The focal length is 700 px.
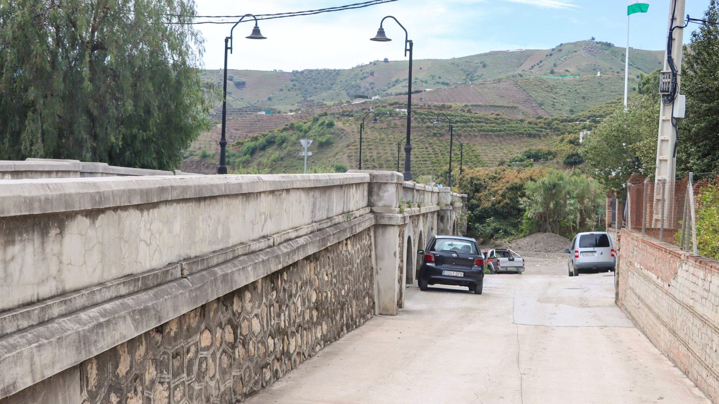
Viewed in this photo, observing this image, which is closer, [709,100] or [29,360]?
[29,360]

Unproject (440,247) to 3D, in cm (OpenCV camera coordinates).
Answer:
(225, 126, 1972)

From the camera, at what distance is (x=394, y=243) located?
1352cm

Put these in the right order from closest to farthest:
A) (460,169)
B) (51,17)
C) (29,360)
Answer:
(29,360) → (51,17) → (460,169)

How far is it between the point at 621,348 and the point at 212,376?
25.8ft

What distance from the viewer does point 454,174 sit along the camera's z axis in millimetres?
69500

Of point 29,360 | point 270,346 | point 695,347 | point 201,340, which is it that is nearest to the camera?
point 29,360

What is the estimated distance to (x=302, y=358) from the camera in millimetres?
8102

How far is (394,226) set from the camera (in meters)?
13.4

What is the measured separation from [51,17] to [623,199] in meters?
19.6

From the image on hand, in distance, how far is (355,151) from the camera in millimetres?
74750

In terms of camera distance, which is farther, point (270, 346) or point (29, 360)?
point (270, 346)

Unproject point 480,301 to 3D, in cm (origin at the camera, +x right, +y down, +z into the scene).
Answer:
(311, 256, 1814)

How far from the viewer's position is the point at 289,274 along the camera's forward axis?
7586mm

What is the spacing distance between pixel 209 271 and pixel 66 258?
1.77m

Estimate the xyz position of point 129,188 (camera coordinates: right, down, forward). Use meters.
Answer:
(-1.36, -0.08, 4.17)

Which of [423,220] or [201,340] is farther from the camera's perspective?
[423,220]

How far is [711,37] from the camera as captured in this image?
60.1ft

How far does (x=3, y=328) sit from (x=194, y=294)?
1.88 metres

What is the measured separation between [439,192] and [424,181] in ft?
72.9

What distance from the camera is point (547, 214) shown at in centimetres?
5397

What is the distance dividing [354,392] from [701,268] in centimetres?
434

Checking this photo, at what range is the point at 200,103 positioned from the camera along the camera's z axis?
86.5 ft
